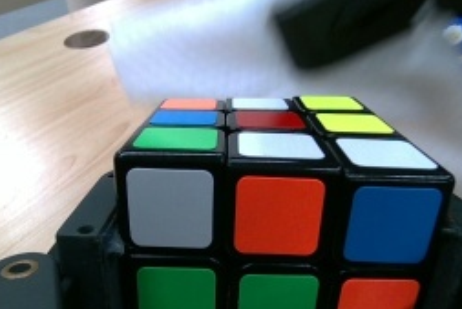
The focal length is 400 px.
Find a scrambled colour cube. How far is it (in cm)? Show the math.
Pixel: (276, 242)
Edge pixels: (127, 252), (432, 248)
Apparent size = √((432 − 127)² + (252 − 248)²) = 305 px
True size ≈ 5.5 cm
Distance from the camera = focal length × true size / apparent size = 400 × 5.5 / 305 = 7.2 cm
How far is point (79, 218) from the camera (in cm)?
7.7
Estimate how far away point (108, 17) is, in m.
0.47
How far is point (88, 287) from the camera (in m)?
0.07
